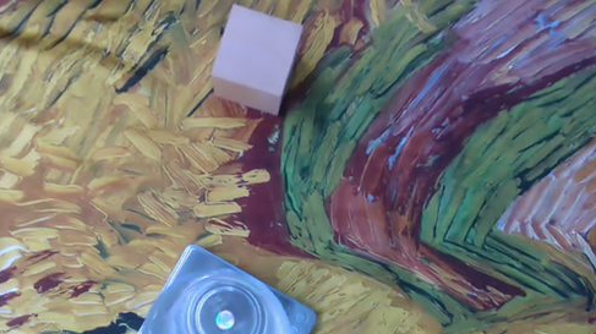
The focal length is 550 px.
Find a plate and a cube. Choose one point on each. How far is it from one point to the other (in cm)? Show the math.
Plate: at (291, 326), depth ≈ 46.5 cm
Cube: at (258, 56), depth ≈ 43.0 cm
Offset across the image ≈ 21.8 cm
Depth offset = 46.5 - 43.0 = 3.5 cm
Distance = √(offset across the image² + depth offset²) = √(21.8² + 3.5²) = 22.1 cm
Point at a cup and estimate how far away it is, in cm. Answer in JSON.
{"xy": [224, 321], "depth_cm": 46.5}
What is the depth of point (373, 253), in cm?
47.4
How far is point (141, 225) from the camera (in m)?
0.480
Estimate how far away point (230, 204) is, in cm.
48.1
